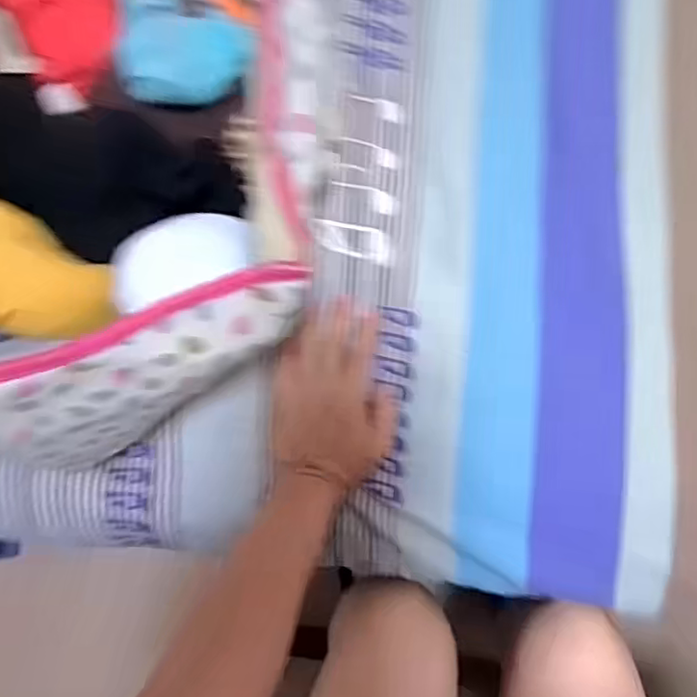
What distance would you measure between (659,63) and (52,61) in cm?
49.3

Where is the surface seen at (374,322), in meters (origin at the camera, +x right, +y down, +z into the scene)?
(0.023, -0.021, 0.499)

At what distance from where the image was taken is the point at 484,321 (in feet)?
1.581

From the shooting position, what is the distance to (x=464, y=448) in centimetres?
47.5

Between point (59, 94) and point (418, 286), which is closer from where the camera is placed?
point (59, 94)

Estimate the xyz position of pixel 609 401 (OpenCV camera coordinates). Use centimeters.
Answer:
(21.2, 4.3, 47.2)

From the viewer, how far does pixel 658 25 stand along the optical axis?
1.734 feet

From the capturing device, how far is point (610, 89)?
1.676 ft

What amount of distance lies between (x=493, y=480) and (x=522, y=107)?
0.318 metres

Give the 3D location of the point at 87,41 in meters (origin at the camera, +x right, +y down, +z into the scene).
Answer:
(-0.175, -0.209, 0.433)

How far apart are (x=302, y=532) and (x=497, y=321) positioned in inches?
8.60

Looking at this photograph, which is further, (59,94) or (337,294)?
(337,294)

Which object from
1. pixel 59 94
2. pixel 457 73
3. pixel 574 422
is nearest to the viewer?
pixel 59 94

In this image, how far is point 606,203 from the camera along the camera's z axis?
1.599 feet

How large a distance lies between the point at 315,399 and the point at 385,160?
0.206 meters

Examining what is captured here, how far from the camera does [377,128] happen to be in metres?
0.510

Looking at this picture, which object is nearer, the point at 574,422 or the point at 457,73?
the point at 574,422

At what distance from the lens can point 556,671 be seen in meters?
0.491

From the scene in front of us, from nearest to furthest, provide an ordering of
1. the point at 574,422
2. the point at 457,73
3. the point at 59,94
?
the point at 59,94
the point at 574,422
the point at 457,73

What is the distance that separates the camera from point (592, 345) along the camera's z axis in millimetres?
477

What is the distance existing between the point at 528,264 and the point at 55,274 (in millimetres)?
337

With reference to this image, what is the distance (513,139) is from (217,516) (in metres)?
0.396

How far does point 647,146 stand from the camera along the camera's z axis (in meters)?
0.508
